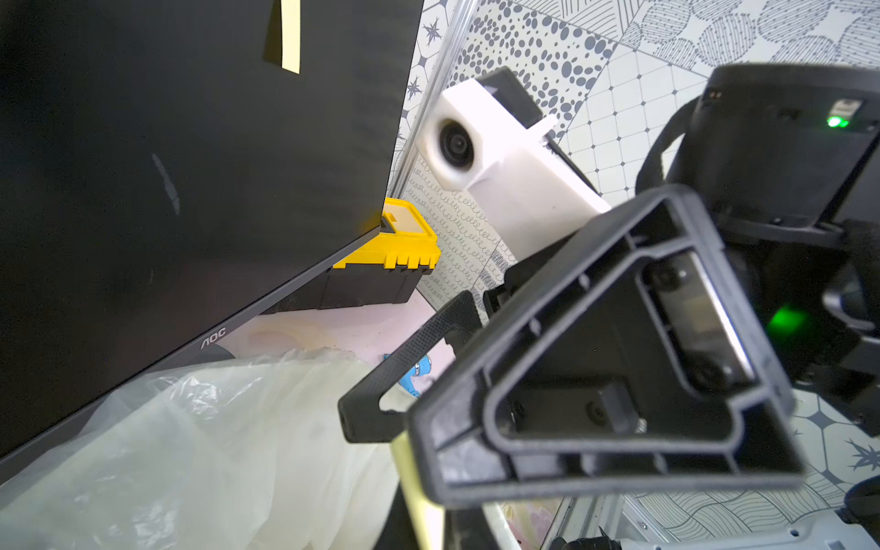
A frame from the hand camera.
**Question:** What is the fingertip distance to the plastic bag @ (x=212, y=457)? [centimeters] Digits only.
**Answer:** 12.9

